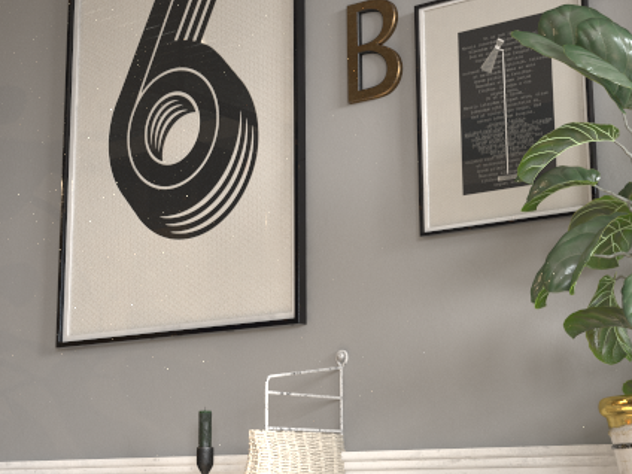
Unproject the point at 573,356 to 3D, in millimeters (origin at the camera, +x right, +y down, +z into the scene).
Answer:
(511, 238, 2624)

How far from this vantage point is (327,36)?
3.13 m

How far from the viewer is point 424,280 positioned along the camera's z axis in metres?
2.86

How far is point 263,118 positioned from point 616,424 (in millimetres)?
1291

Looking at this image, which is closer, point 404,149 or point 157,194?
point 404,149

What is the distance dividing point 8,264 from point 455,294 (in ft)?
4.80

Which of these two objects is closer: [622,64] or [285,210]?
[622,64]

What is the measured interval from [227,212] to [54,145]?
71cm

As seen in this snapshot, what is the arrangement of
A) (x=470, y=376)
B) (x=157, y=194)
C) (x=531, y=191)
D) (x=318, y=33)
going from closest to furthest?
(x=531, y=191) < (x=470, y=376) < (x=318, y=33) < (x=157, y=194)

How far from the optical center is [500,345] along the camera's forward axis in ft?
8.95

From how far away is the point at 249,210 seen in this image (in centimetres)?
316

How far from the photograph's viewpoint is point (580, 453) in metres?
2.56

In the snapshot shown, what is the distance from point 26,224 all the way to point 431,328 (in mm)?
1375

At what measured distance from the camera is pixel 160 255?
10.9ft

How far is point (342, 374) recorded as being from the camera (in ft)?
9.68

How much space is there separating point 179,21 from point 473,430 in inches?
53.1

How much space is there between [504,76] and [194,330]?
99cm

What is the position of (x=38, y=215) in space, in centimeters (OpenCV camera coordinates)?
(-77, -6, 366)

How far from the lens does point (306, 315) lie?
3.04 metres

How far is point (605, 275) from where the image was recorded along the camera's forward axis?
2606 mm

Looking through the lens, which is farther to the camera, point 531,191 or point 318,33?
point 318,33

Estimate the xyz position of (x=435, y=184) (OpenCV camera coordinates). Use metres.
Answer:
(0.26, -0.12, 2.85)

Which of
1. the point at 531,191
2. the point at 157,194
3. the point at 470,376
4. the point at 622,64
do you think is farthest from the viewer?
the point at 157,194
